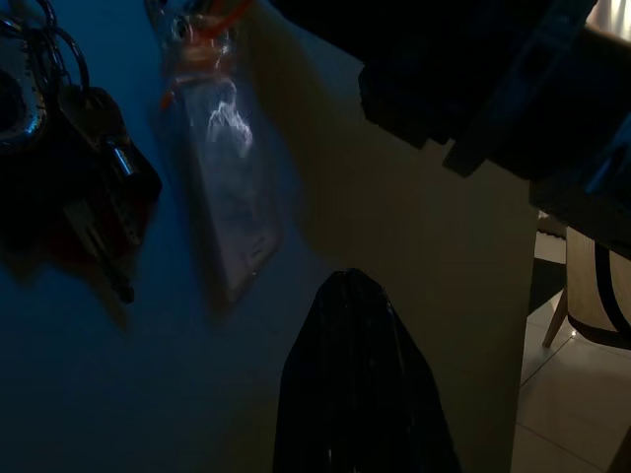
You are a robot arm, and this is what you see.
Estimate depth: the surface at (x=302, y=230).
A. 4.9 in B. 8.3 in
B. 8.3 in
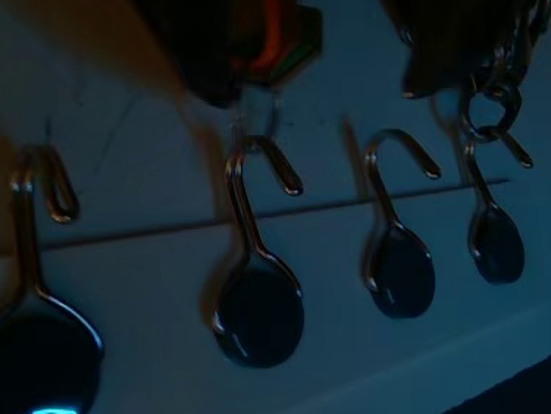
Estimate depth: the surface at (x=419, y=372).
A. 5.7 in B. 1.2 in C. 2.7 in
A. 5.7 in
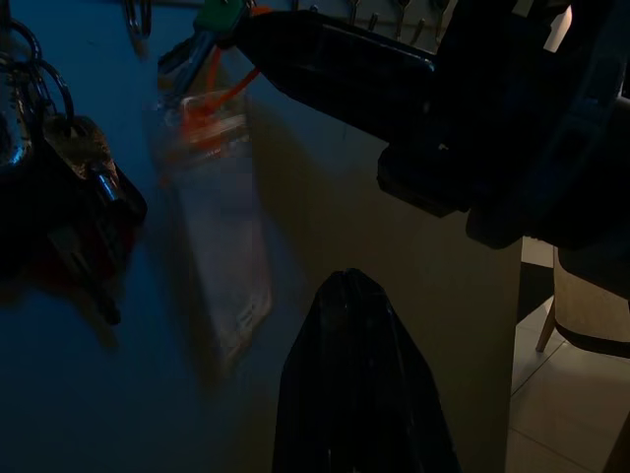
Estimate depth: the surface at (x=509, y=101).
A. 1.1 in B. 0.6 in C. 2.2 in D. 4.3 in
D. 4.3 in
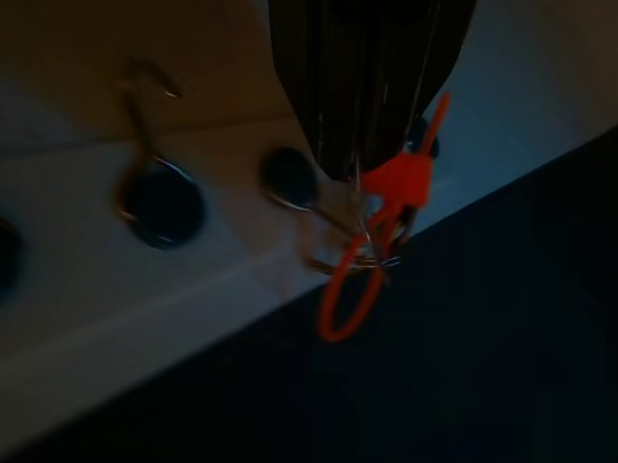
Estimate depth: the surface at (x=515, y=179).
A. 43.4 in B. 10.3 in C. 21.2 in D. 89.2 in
B. 10.3 in
